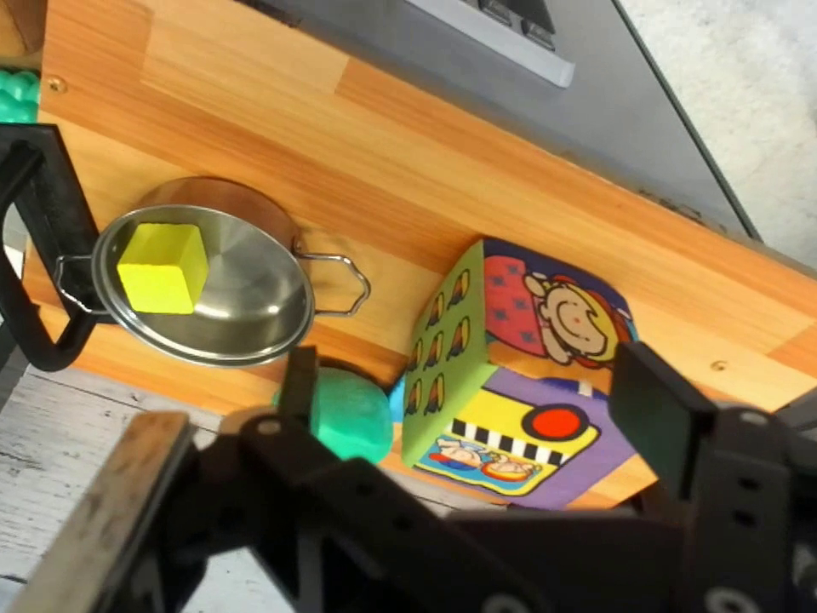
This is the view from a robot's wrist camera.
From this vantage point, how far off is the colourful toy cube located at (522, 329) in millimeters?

239 mm.

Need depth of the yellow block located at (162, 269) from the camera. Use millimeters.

268 mm.

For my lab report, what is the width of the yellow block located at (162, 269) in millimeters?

39 mm.

